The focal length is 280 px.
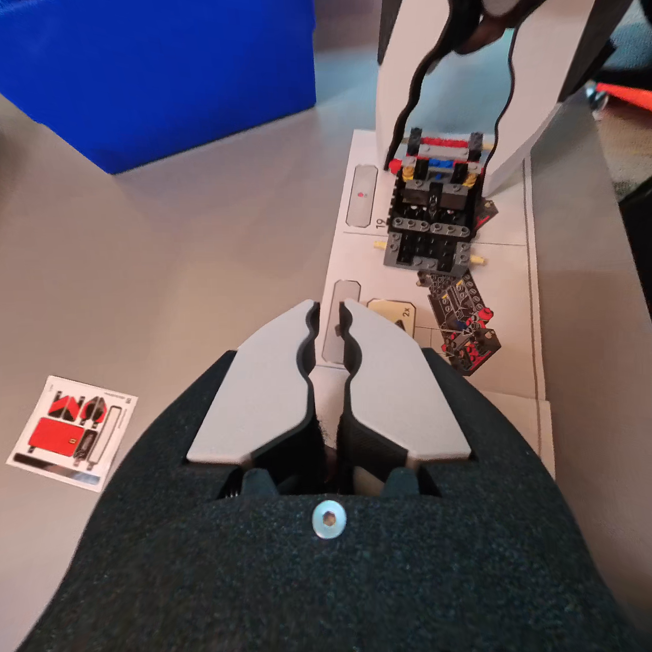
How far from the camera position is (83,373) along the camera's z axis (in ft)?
0.616

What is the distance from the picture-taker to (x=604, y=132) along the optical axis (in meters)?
1.004

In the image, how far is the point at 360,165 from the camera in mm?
213

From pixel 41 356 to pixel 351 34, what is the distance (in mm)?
373

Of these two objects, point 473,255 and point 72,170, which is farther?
point 72,170

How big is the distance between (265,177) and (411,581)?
0.245m

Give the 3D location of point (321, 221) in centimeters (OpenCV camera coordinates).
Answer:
(-0.3, -7.5, 20.3)

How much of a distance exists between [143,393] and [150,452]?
134 millimetres

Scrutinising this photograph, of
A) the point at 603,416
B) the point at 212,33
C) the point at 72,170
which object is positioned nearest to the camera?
the point at 603,416

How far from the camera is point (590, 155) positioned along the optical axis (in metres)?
0.192

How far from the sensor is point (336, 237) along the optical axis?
19.6 centimetres

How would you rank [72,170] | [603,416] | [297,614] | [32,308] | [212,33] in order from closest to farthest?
[297,614] < [603,416] < [212,33] < [32,308] < [72,170]

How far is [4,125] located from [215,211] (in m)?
0.264

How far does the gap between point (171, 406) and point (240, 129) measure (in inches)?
9.78

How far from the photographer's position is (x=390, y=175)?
0.207 meters

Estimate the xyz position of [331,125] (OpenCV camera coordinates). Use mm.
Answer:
(5, -165, 230)

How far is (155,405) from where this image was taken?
0.175m

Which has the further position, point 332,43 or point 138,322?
point 332,43

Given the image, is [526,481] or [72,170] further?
[72,170]

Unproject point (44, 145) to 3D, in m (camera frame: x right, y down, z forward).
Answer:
(-0.261, -0.168, 0.264)

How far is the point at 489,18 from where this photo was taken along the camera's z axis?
0.158m

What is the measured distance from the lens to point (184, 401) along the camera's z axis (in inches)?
3.10

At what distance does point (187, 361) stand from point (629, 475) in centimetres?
24.3
